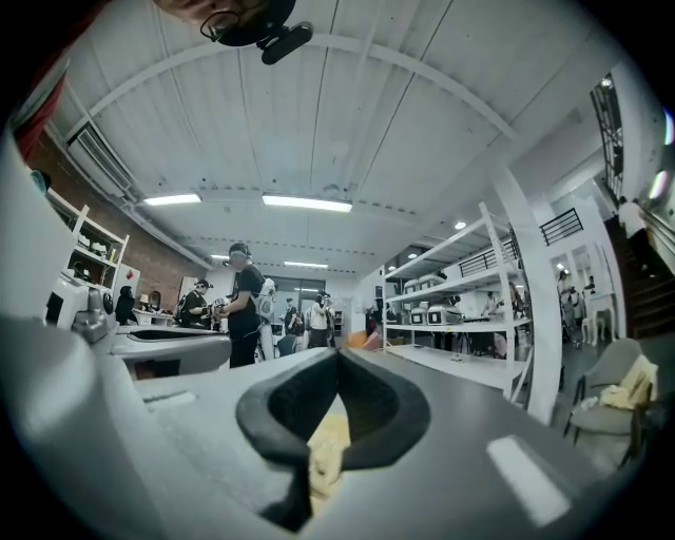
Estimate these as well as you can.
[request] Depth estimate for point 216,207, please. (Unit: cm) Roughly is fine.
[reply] 245
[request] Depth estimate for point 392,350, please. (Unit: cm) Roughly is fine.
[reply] 219
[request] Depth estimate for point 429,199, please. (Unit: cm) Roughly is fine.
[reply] 225
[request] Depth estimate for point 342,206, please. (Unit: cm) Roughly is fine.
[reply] 202
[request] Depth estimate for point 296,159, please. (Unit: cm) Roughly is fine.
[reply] 169
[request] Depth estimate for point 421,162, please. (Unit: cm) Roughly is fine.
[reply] 164
